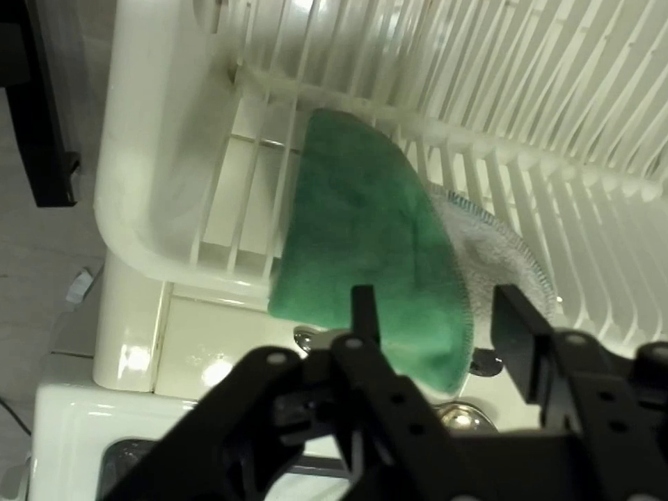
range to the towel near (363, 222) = 217 mm
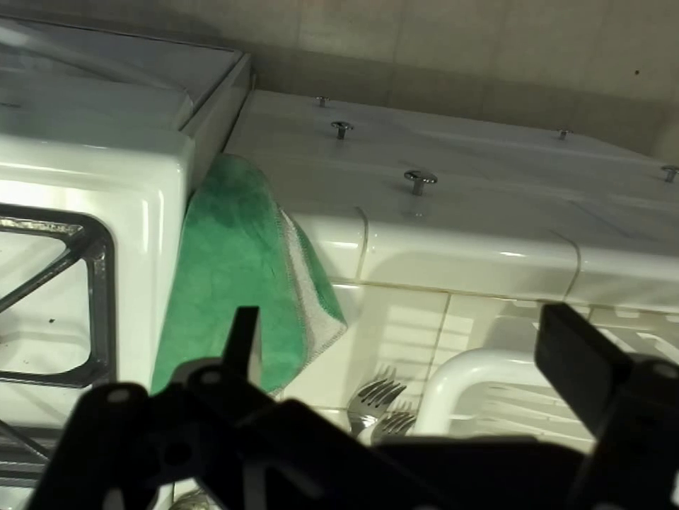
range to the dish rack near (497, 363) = 269 mm
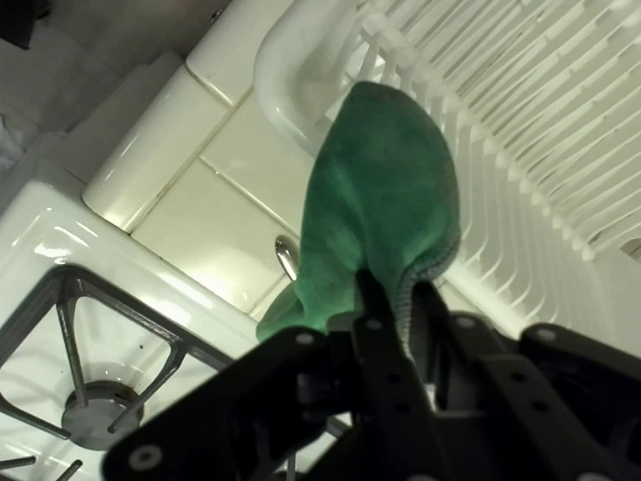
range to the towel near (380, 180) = 150 mm
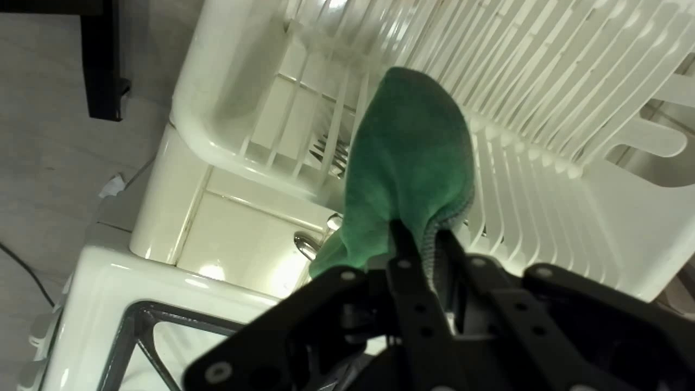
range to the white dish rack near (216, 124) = 205 mm
